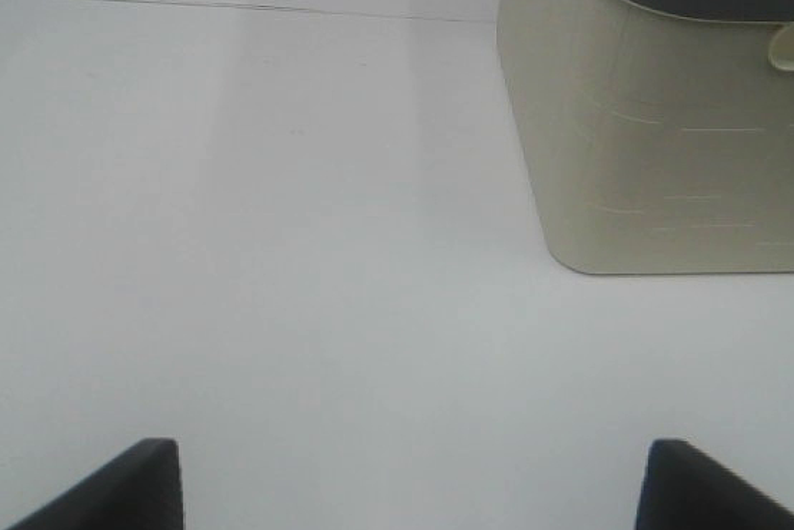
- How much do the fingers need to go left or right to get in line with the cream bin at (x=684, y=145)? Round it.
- The lateral offset of the cream bin at (x=684, y=145) from the gripper fingertips is 16 cm to the right.
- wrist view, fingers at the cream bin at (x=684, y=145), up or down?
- Per the wrist feed, pointing the jaws at the cream bin at (x=684, y=145) needs a move up.
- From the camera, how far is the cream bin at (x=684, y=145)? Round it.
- The distance between the lens and the cream bin at (x=684, y=145) is 40 cm.
